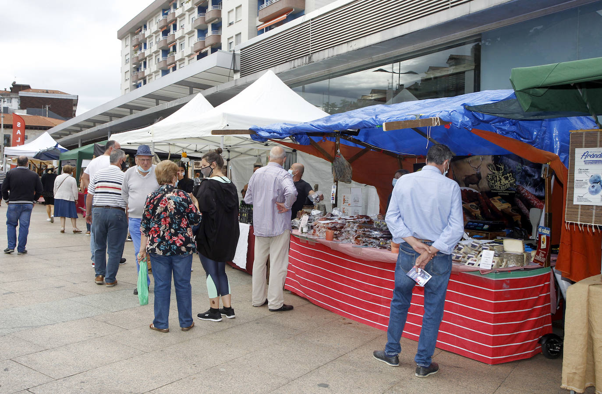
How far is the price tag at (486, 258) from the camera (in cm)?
371.1
